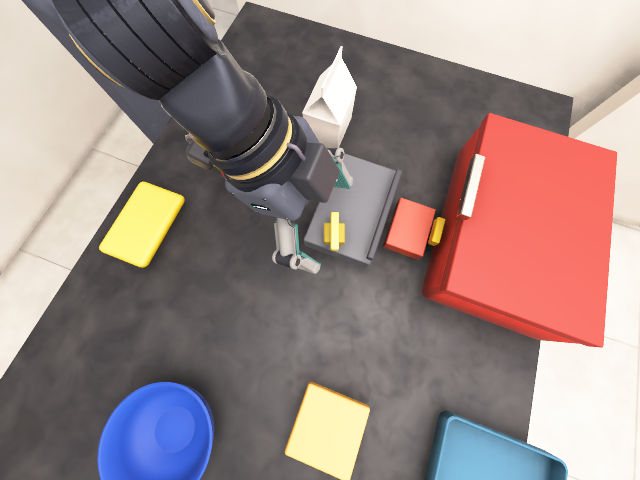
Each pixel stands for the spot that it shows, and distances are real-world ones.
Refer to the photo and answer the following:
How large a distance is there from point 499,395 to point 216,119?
0.409 meters

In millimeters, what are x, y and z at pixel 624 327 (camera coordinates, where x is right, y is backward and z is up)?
(1171, -1046, -337)

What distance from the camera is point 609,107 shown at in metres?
0.810

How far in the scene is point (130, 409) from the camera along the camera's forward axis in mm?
288

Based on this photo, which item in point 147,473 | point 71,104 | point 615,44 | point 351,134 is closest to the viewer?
point 147,473

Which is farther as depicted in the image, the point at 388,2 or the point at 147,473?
the point at 388,2

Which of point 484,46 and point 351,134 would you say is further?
point 484,46

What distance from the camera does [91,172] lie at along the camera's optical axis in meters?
1.198

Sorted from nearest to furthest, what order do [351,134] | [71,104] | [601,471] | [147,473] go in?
[147,473] < [351,134] < [601,471] < [71,104]

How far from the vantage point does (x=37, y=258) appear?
1.086 m

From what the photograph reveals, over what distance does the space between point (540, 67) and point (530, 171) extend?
0.900 metres

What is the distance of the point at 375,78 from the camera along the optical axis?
0.458 metres

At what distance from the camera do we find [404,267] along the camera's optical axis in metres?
0.366

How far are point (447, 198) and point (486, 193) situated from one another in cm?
7.2

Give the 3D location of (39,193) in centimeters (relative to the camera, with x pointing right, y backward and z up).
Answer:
(-112.9, -109.5, 18.7)

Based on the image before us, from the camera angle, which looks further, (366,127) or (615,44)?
(615,44)

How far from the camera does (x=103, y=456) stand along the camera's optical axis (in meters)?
0.265

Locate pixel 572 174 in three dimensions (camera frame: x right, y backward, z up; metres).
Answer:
(0.299, -0.322, 0.078)

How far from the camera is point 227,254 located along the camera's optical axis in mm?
368

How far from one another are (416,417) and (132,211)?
443 mm

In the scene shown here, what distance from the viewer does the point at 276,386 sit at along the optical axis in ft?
1.060

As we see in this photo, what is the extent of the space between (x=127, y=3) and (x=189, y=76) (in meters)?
0.036

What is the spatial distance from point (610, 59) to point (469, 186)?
1.004 m
